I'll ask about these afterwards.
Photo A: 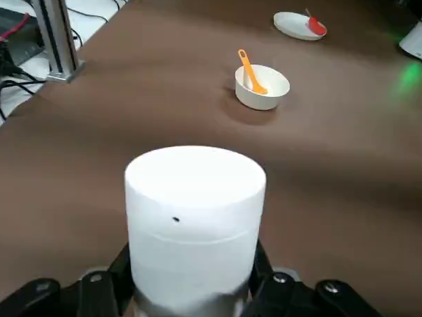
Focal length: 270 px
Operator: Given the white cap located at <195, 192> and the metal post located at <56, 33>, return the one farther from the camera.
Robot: the metal post
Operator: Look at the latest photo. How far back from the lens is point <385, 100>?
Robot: around 69.1 cm
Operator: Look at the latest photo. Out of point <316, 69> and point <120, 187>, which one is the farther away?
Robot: point <316, 69>
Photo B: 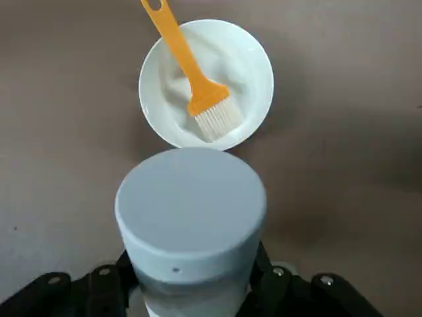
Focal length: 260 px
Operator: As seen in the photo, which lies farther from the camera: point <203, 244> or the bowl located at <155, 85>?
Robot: the bowl located at <155, 85>
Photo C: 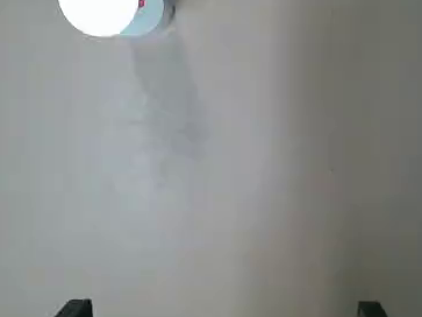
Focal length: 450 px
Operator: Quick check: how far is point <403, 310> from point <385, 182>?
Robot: around 18.7 cm
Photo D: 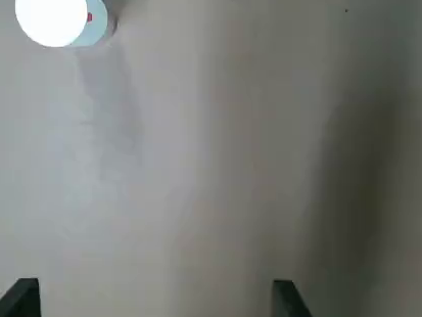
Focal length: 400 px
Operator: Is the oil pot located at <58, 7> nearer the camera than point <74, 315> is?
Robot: yes
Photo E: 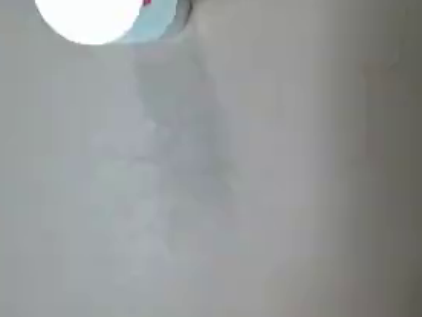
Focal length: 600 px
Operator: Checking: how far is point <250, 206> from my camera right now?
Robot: around 53.2 cm
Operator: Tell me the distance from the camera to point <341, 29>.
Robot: around 49.4 cm
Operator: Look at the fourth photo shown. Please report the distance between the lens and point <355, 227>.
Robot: around 60.1 cm
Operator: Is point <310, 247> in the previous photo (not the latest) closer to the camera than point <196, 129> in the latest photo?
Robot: no
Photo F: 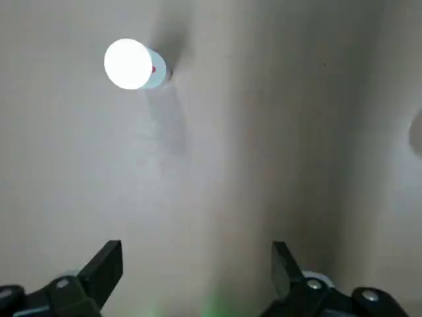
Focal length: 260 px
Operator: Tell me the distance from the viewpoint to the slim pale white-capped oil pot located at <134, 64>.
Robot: around 31.3 cm
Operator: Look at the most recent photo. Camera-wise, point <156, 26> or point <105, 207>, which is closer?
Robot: point <156, 26>
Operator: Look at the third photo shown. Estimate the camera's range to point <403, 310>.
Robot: around 58.7 cm
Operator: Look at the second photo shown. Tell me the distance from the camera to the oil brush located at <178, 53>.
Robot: around 22.7 cm
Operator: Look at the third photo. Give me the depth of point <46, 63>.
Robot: around 53.0 cm
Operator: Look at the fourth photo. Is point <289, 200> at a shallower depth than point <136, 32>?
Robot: no
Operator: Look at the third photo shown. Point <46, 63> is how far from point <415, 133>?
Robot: around 44.0 cm
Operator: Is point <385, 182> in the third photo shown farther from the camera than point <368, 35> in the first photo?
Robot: no
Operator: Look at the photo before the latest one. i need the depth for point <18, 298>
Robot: around 57.3 cm
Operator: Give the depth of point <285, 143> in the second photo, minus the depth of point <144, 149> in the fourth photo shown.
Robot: -27.4 cm
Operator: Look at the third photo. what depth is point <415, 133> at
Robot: around 52.4 cm
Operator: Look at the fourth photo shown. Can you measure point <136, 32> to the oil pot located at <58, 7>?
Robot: around 18.5 cm
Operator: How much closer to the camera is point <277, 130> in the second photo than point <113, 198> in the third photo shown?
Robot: 30.7 cm
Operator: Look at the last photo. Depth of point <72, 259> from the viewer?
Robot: around 59.7 cm
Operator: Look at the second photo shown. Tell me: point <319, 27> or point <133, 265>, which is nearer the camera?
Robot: point <133, 265>
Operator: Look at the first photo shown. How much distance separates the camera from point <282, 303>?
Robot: around 8.6 cm
